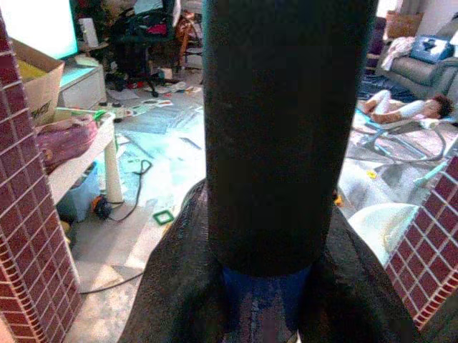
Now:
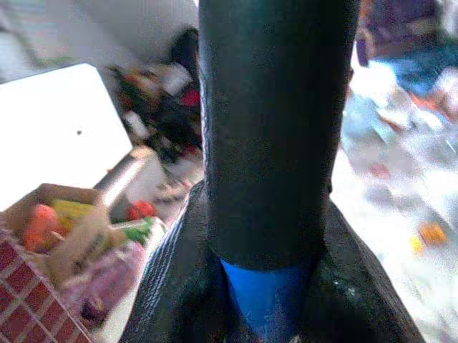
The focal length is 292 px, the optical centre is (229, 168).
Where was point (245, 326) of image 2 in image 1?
on the gripper
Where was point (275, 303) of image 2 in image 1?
on the gripper
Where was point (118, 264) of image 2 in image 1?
[74, 128]
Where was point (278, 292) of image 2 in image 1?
on the gripper
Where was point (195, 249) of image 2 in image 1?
on the gripper
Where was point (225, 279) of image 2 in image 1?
on the gripper
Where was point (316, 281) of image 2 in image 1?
on the gripper
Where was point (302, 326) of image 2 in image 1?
on the gripper
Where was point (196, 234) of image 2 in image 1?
on the gripper
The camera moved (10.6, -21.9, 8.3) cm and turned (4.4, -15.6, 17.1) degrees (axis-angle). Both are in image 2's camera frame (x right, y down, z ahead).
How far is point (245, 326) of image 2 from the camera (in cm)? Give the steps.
Match in image 1: it moves with the camera, so can't triangulate
Depth ~ 6.5 cm
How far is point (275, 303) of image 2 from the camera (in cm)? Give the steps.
Match in image 1: it moves with the camera, so can't triangulate
Depth ~ 6.1 cm
